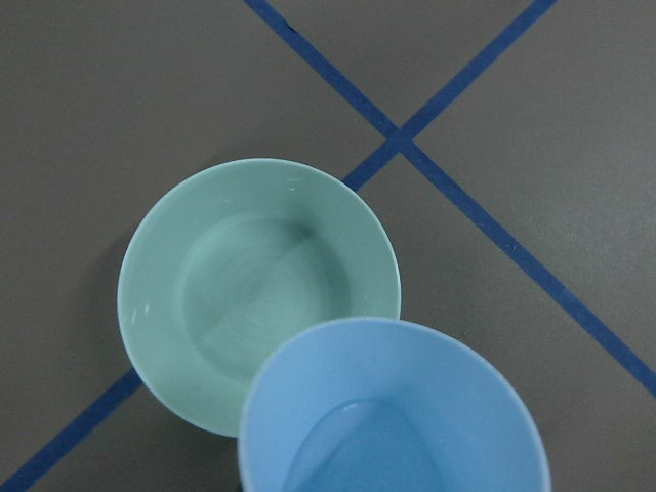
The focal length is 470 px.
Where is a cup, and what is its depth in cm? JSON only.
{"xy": [400, 399], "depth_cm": 15.2}
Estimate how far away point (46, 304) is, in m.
0.233
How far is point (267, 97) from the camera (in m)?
0.262
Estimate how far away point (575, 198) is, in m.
0.267
